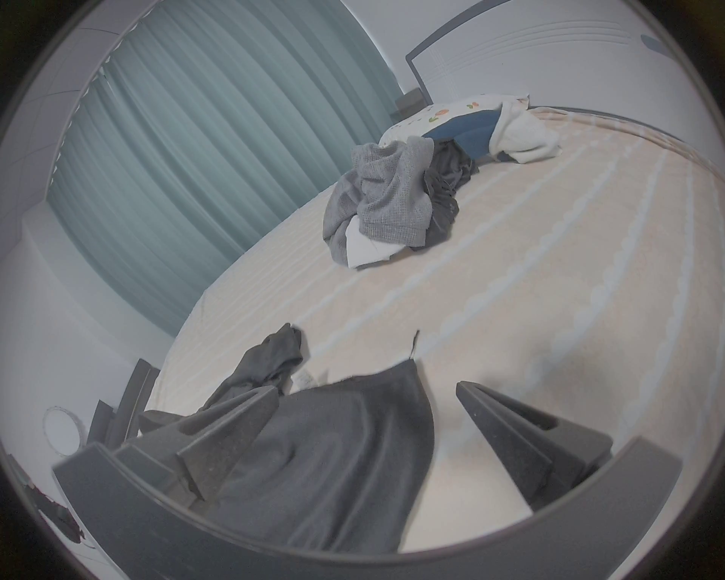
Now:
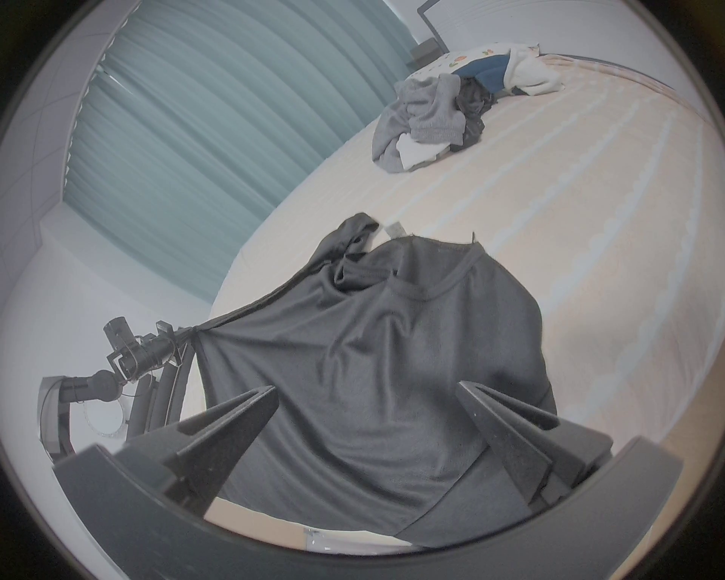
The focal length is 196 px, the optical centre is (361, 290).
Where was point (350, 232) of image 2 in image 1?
[268, 363]
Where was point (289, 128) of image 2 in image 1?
[266, 172]
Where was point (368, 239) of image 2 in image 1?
[288, 376]
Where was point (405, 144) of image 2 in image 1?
[354, 234]
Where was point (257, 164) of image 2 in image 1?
[232, 205]
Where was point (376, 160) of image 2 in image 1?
[327, 240]
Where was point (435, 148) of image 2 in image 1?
[388, 248]
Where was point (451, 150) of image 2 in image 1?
[410, 249]
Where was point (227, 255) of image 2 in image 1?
[194, 293]
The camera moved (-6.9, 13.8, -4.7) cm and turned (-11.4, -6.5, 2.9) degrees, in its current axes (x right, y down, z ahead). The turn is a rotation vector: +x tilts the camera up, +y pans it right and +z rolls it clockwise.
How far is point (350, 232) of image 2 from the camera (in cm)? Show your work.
In image 1: (268, 363)
Lens distortion: too large to triangulate
Estimated depth ≈ 29.1 cm
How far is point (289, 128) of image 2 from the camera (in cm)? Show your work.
In image 1: (266, 172)
Lens distortion: too large to triangulate
Estimated depth ≈ 109.8 cm
